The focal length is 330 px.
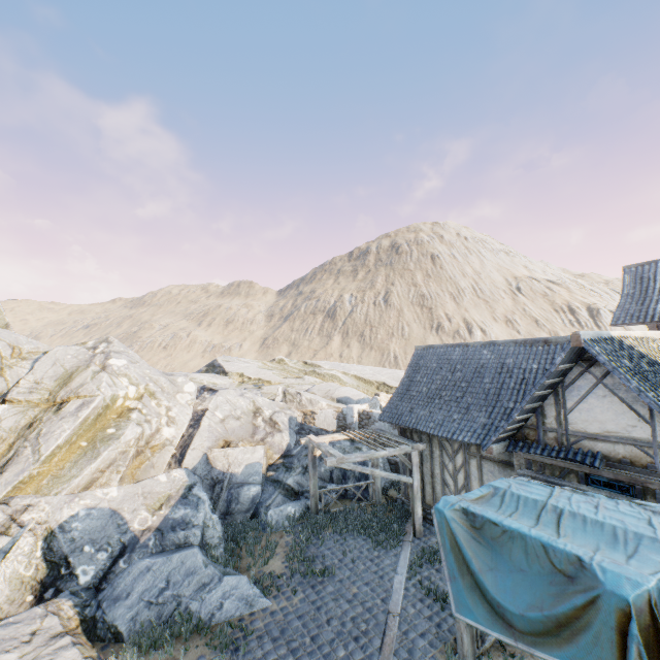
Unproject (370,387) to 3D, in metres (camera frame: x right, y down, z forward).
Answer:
(3.72, 5.23, 30.14)

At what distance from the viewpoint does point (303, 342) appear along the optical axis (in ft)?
248

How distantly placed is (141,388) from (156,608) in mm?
9053

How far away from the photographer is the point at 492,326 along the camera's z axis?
65688 mm

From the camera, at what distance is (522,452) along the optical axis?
8781 mm

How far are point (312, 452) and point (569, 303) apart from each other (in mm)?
75992

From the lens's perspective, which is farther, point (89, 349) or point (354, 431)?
point (89, 349)

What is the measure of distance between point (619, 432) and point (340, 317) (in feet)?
235

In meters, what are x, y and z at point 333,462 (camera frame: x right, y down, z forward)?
(0.11, 4.09, 10.19)

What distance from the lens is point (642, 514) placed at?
19.2ft

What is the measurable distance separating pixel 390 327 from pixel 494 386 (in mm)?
59986

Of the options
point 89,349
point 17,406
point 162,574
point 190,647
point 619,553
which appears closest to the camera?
point 619,553

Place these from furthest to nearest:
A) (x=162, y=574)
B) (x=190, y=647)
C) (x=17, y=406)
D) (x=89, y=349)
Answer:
(x=89, y=349) > (x=17, y=406) > (x=162, y=574) > (x=190, y=647)

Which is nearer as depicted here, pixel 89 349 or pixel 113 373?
pixel 113 373

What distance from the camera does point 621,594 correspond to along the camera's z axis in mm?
4141

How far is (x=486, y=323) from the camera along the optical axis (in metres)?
66.4

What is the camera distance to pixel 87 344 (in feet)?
53.5

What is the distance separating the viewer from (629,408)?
7.08m

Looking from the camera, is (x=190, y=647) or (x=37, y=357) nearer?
(x=190, y=647)

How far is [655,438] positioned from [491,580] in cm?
454

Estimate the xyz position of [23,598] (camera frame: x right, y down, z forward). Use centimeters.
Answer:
(-782, 685, 841)

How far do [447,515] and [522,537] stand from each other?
1.33m

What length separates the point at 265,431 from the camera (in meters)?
17.1
